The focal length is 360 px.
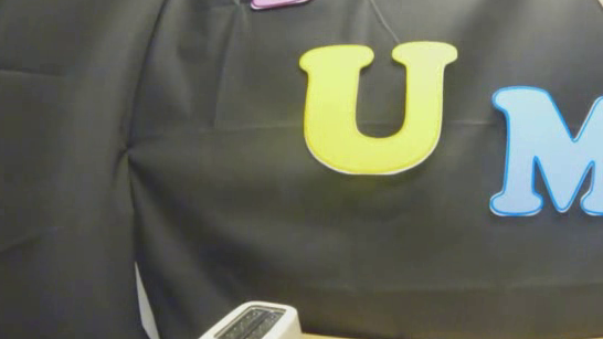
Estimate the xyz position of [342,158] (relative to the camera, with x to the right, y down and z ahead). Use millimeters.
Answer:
(92, -28, 786)

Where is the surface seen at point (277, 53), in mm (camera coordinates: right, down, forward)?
(-78, -325, 847)

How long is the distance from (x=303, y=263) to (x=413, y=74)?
0.561 m

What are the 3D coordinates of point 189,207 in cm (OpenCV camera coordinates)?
(-32.1, 10.6, 95.2)

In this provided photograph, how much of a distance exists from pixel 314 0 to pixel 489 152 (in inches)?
24.08

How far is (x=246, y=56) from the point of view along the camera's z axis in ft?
2.888

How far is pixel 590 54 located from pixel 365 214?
26.83 inches

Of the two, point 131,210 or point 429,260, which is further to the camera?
point 131,210

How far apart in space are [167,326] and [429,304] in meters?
0.842

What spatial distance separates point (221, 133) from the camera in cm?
90.3

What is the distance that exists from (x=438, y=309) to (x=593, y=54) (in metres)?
0.791

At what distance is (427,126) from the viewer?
708 millimetres

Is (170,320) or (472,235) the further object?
(170,320)

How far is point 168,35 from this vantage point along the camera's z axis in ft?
3.231

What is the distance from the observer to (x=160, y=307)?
1002 millimetres

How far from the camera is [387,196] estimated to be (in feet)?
2.461

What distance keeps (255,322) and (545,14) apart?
0.989 meters

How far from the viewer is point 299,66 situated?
32.35 inches

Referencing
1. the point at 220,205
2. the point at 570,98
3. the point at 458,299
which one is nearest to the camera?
the point at 570,98

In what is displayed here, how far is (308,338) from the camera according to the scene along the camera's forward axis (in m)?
0.834

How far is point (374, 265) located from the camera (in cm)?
77.1

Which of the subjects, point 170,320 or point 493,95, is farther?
point 170,320

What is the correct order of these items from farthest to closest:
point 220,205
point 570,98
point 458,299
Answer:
point 220,205
point 458,299
point 570,98
